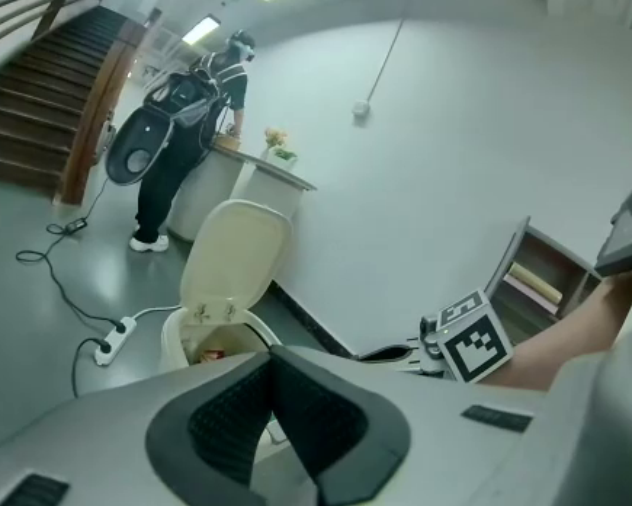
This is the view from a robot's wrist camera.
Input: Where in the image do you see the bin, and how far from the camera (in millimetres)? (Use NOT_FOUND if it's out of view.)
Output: (188, 336), 394 millimetres
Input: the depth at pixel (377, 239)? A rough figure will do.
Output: 1200 millimetres
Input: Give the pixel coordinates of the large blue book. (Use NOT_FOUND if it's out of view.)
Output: NOT_FOUND
